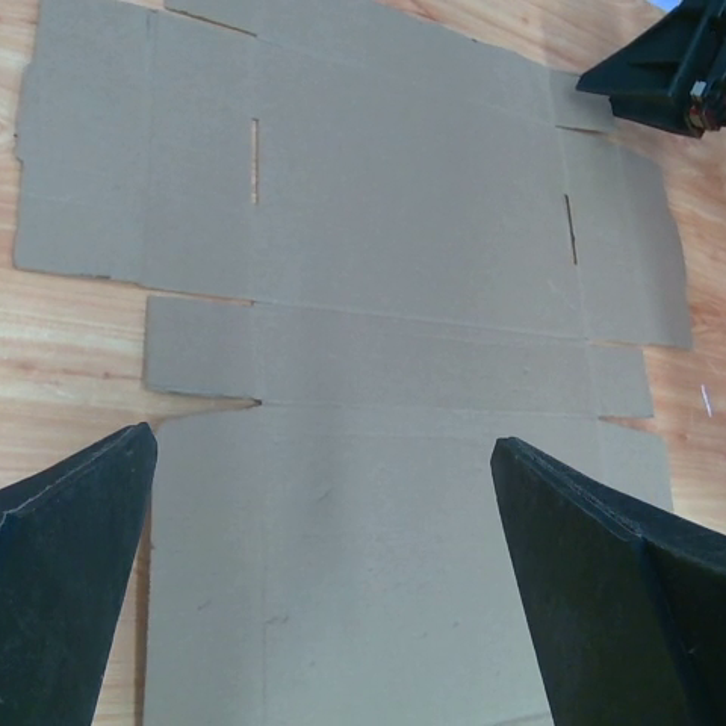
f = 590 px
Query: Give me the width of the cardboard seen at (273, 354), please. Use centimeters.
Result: ~5.7 cm
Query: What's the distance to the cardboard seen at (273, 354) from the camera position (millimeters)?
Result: ~335 mm
